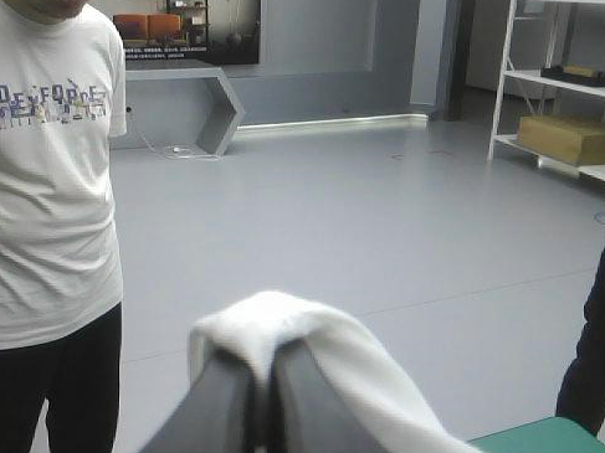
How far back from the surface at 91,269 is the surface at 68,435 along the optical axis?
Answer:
Around 22 centimeters.
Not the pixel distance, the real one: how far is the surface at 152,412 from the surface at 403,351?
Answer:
Around 90 centimeters.
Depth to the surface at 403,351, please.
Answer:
Around 223 centimeters.
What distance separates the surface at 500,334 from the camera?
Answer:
Around 238 centimeters.
